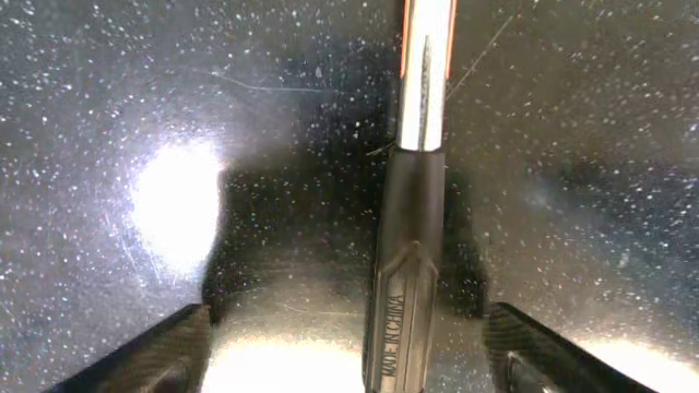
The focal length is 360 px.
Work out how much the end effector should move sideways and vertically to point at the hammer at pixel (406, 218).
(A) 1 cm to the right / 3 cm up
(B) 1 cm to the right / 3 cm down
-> (A) 1 cm to the right / 3 cm up
